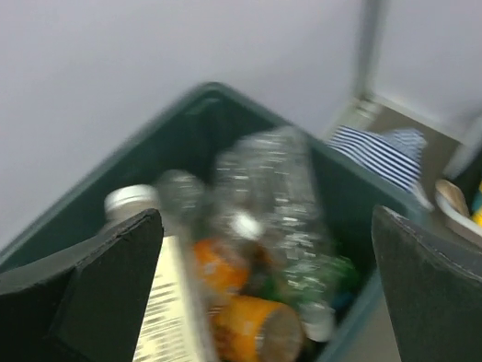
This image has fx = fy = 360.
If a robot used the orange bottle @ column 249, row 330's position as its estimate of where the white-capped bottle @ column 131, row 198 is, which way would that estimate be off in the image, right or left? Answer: Right.
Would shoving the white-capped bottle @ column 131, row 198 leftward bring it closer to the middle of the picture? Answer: No.
